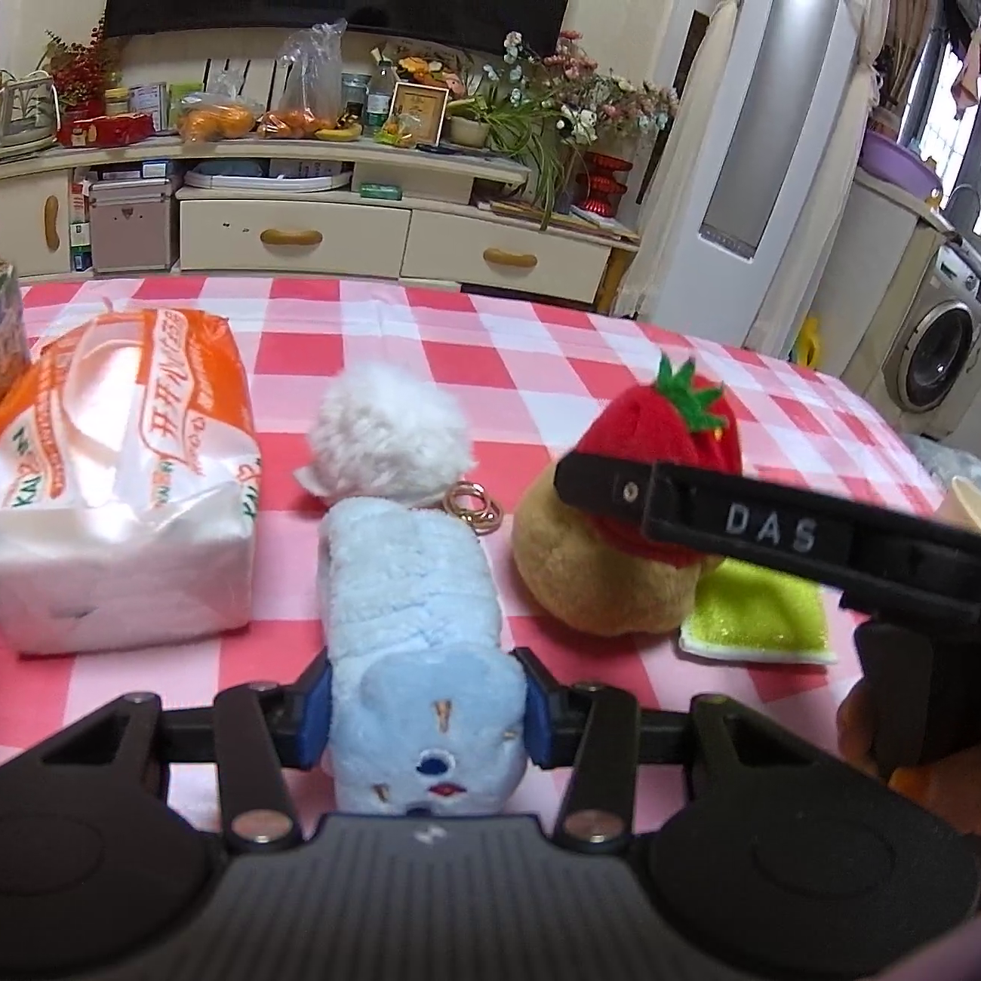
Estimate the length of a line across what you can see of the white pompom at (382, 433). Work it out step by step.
Real span: about 6.1 cm
Endpoints: (309, 430), (470, 437)
Span in pixels = sqrt((470 - 309)^2 + (437 - 430)^2) = 161 px
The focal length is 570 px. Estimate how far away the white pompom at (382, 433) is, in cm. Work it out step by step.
Distance from the camera = focal length * real span / span in pixels = 570 * 6.1 / 161 = 21.6 cm
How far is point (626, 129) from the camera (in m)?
1.11
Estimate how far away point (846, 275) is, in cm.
128.4
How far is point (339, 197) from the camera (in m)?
1.04
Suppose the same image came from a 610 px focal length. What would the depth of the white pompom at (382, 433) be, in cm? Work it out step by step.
Distance from the camera = focal length * real span / span in pixels = 610 * 6.1 / 161 = 23.1 cm
